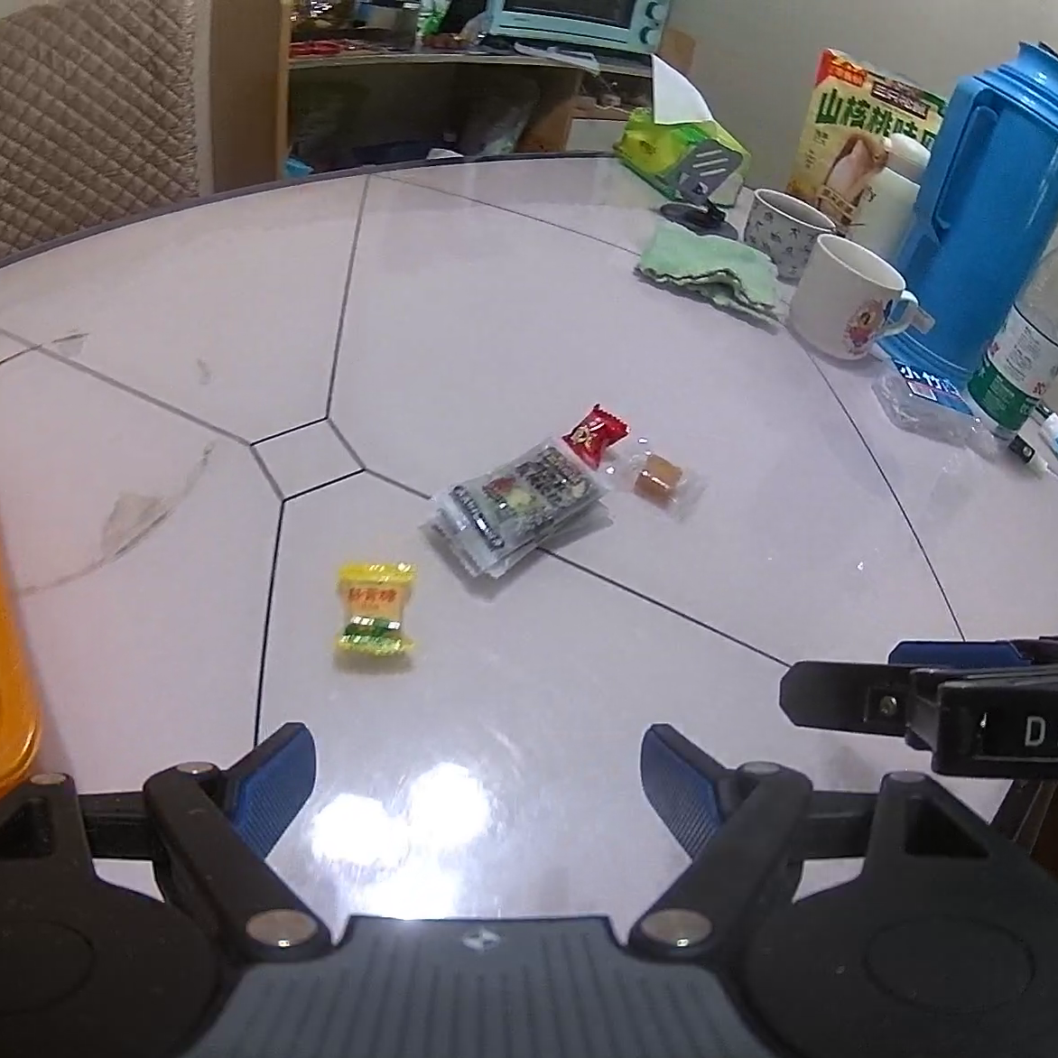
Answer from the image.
If the yellow candy @ (374, 615) and the red candy @ (595, 434) traded places in a tray, with the yellow candy @ (374, 615) moving to where the red candy @ (595, 434) is, which way in the image would the yellow candy @ (374, 615) move, right or left?
a: left
b: right
b: right

Is the x-value of the yellow candy @ (374, 615) larger than that of the red candy @ (595, 434) in the image?
a: no
b: yes
a: no

If the photo were rotated 90 degrees clockwise, which would be further right: the red candy @ (595, 434) or the yellow candy @ (374, 615)?
a: the yellow candy
b: the red candy
b: the red candy

